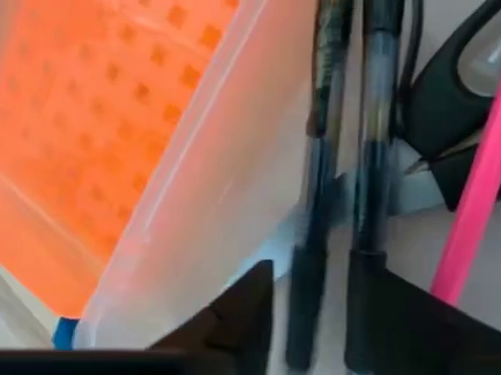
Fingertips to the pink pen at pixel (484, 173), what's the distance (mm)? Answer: 52 millimetres
